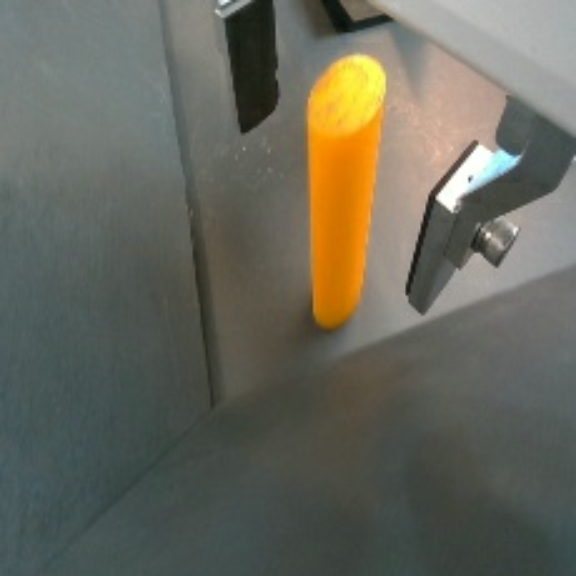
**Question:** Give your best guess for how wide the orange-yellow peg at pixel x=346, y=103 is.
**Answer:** about 23 millimetres

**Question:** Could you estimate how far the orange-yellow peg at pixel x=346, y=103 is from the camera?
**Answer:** about 130 millimetres

